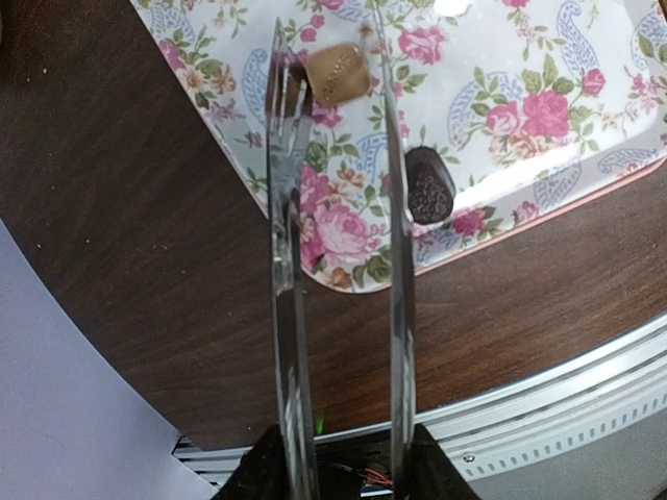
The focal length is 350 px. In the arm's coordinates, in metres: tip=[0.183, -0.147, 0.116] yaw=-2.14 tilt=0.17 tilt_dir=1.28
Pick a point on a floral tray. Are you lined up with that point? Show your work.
Floral tray: at (536, 98)
Spot straight below the gripper: (376, 284)
Gap right in the picture ≈ 0.069 m
Gap up in the picture ≈ 0.096 m
Picture right, in the arm's axes = (cos(yaw), sin(yaw)) = (cos(-2.14), sin(-2.14)) = (-0.539, -0.842)
Picture up, in the arm's axes = (-sin(yaw), cos(yaw)) = (0.842, -0.539)
Move = gap right × picture right + gap up × picture up = 0.069 × (-0.539, -0.842) + 0.096 × (0.842, -0.539) = (0.044, -0.110) m
Goal = tip + move = (0.183, -0.147) + (0.044, -0.110) = (0.227, -0.257) m
Distance to move = √(0.044² + (-0.110)²) = 0.118 m
Lined up (within 0.02 m)? 0.118 ≥ 0.02, so no
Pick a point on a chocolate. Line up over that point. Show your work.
Chocolate: at (431, 192)
Spot straight below the gripper: (376, 284)
Gap right in the picture ≈ 0.023 m
Gap up in the picture ≈ 0.050 m
Picture right, in the arm's axes = (cos(yaw), sin(yaw)) = (cos(-2.14), sin(-2.14)) = (-0.539, -0.842)
Picture up, in the arm's axes = (-sin(yaw), cos(yaw)) = (0.842, -0.539)
Move = gap right × picture right + gap up × picture up = 0.023 × (-0.539, -0.842) + 0.050 × (0.842, -0.539) = (0.030, -0.046) m
Goal = tip + move = (0.183, -0.147) + (0.030, -0.046) = (0.213, -0.193) m
Distance to move = √(0.030² + (-0.046)²) = 0.055 m
Lined up before moving (within 0.02 m)? 0.055 ≥ 0.02, so no
